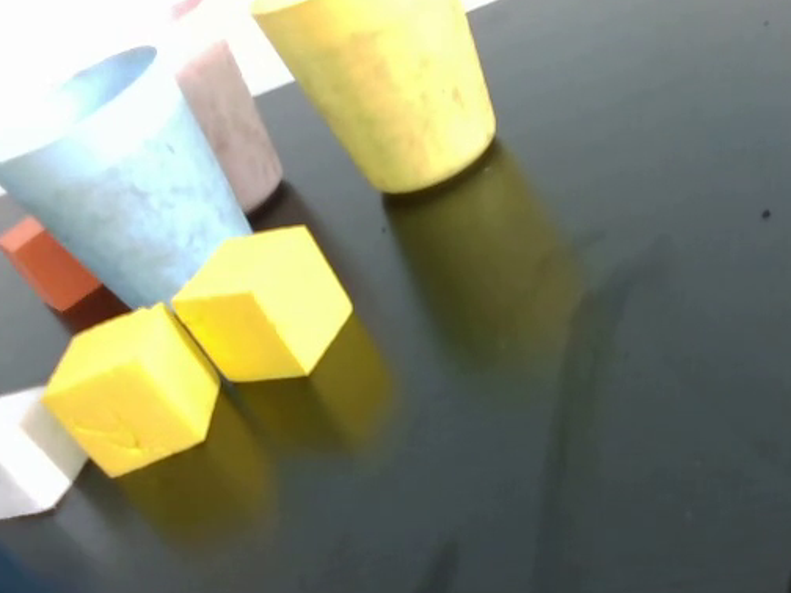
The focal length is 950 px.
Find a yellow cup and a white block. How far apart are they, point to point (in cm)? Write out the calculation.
Yellow cup: at (377, 47), depth ~ 35.0 cm
White block: at (32, 462), depth ~ 30.9 cm
Difference in the image plane ~ 18.3 cm
Depth difference = 35.0 - 30.9 = 4.1 cm
Straight-line distance = sqrt(difference in the image plane**2 + depth difference**2) = sqrt(18.3**2 + 4.1**2) = 18.8 cm
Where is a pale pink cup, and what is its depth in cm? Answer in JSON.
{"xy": [209, 77], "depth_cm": 42.9}
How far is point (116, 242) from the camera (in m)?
0.37
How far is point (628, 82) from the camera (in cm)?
37.8
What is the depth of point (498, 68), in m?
0.45
